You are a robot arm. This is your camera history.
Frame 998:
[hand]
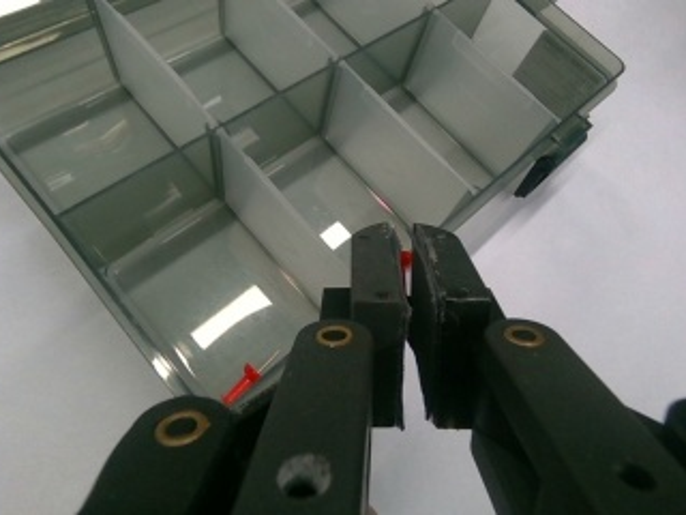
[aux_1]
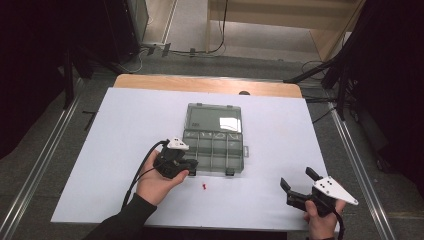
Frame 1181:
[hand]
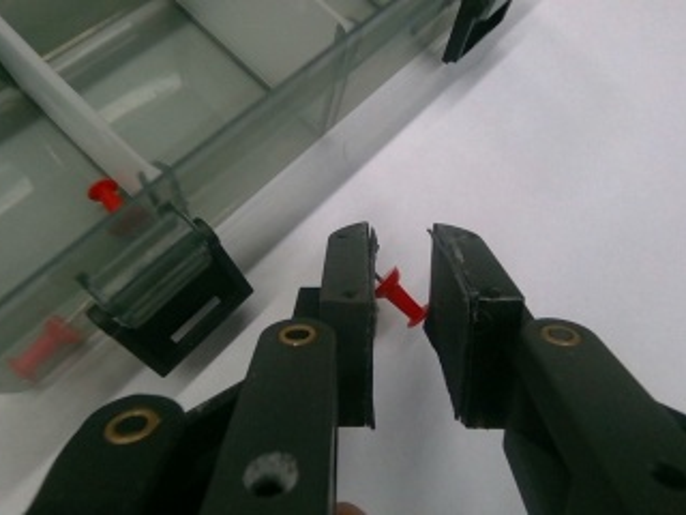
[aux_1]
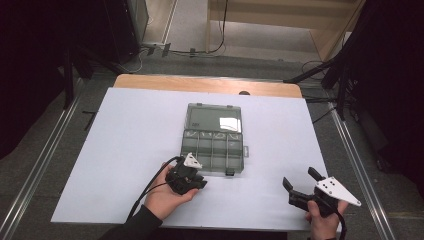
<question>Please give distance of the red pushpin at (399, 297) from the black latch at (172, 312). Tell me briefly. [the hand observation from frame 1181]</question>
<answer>Estimated: 4.7cm.</answer>
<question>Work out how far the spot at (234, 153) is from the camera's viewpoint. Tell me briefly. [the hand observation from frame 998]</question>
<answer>It's roughly 13.5cm from the lens.</answer>
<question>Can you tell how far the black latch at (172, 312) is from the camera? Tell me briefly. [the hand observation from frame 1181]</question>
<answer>It's roughly 9.4cm from the lens.</answer>
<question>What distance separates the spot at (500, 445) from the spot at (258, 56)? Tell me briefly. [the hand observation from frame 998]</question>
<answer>They're about 17.1cm apart.</answer>
